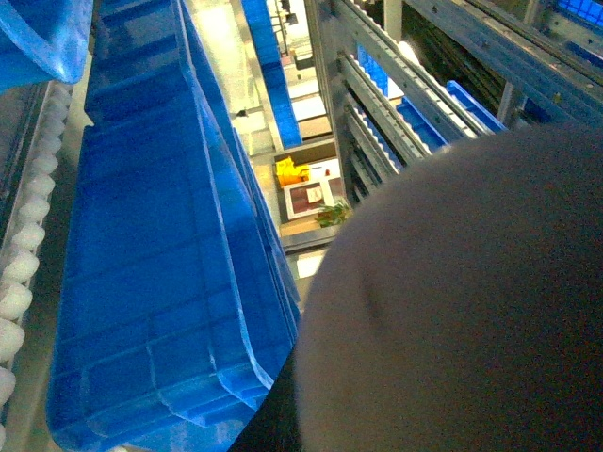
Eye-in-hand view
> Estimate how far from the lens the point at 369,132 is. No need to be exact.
101 cm
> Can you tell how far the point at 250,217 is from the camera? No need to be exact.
80 cm
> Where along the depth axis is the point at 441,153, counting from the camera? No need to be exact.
8 cm
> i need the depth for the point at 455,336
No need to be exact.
6 cm
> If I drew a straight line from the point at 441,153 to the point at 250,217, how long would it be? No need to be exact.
73 cm
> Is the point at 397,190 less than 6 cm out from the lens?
no
